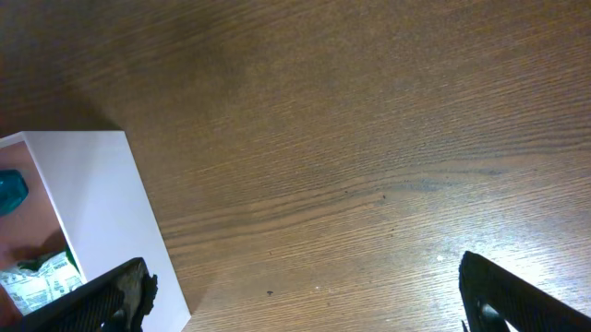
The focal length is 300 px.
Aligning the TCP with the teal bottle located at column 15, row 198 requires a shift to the left.
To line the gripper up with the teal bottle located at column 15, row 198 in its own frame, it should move 26.3 centimeters left and 7.4 centimeters down.
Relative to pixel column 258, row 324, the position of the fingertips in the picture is higher.
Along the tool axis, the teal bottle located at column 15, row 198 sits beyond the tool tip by 16.8 centimeters.
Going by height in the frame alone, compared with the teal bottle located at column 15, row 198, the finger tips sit lower.
